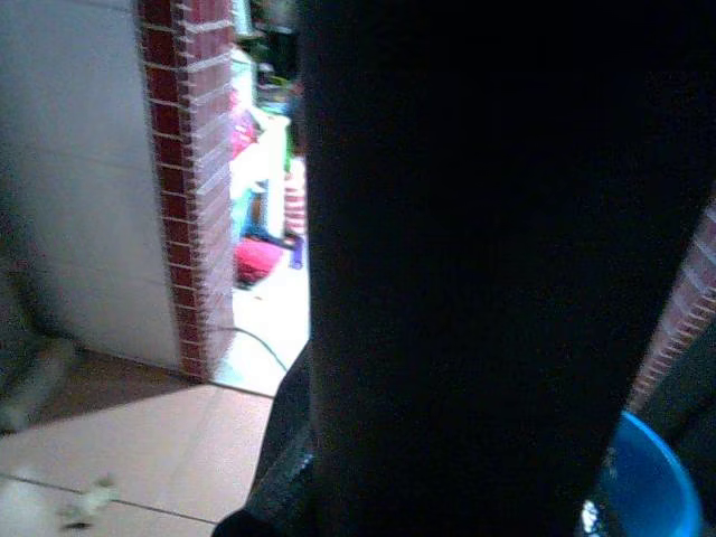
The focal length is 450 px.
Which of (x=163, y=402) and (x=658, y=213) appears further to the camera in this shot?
(x=163, y=402)

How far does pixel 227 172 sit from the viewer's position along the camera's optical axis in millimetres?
879

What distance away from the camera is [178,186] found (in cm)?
74.9

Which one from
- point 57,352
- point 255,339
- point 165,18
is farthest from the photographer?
point 255,339

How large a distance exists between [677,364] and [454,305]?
966 mm

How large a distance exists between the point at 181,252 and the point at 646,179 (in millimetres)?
846

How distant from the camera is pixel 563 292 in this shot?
0.06 metres

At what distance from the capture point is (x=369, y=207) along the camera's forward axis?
2.42 inches

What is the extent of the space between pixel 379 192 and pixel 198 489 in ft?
3.13

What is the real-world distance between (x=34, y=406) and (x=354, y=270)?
3.598 feet

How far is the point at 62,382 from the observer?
982 mm

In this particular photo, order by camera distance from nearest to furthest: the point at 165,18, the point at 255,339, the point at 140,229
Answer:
the point at 165,18 < the point at 140,229 < the point at 255,339

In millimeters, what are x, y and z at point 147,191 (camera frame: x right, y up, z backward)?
(-358, 119, -778)

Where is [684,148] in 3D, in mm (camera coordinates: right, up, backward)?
(40, 14, -56)

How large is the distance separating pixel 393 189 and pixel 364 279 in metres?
0.01

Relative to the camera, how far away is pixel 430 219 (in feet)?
0.20

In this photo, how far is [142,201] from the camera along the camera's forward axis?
2.600ft

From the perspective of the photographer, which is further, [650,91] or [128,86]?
[128,86]

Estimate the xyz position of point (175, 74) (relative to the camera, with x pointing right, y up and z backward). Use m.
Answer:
(-0.258, 0.266, -0.647)

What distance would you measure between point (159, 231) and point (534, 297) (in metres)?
0.85

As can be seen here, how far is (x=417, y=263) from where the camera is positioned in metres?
0.06

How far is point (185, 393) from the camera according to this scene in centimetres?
100.9

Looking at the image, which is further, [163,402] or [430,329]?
[163,402]
